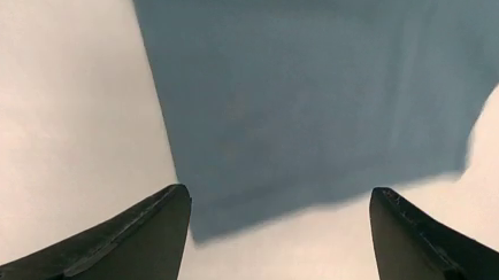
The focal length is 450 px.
On which side of the t-shirt at (337, 12) do the gripper's jaws appear in the photo, left or right?
Left
Is the gripper's fingertip position short of the t-shirt at (337, 12) after moving 1.8 in forward?
Yep
